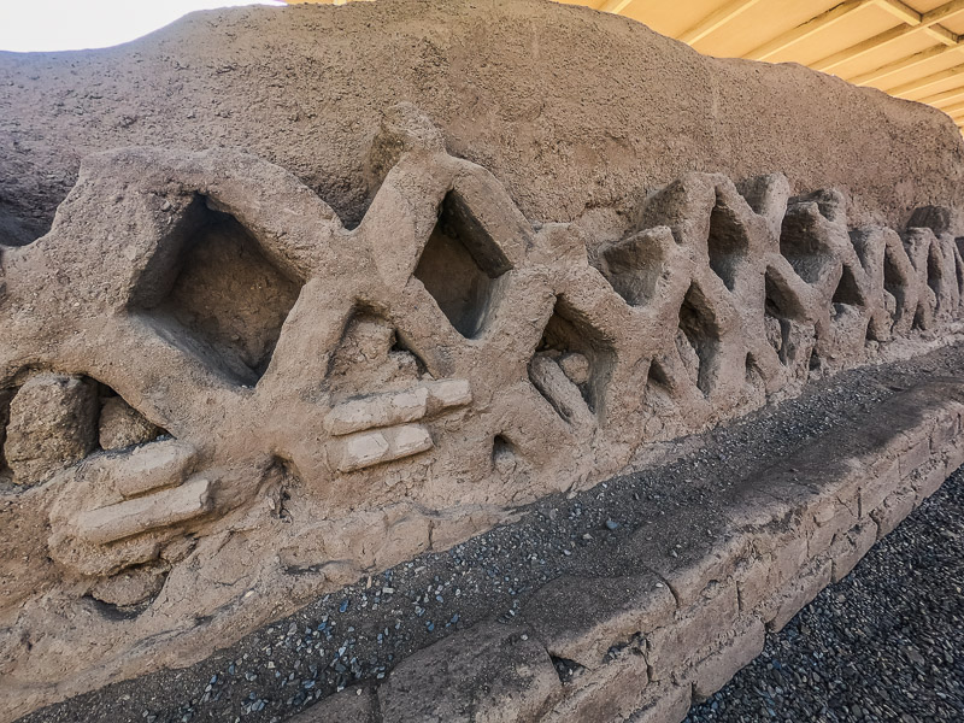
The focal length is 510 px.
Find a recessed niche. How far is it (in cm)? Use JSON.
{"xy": [218, 294], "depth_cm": 103.5}
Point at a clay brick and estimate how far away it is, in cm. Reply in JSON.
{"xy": [597, 613], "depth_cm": 86.7}
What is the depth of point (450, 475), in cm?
106.8
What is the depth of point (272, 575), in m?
0.911
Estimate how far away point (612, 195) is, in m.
1.385
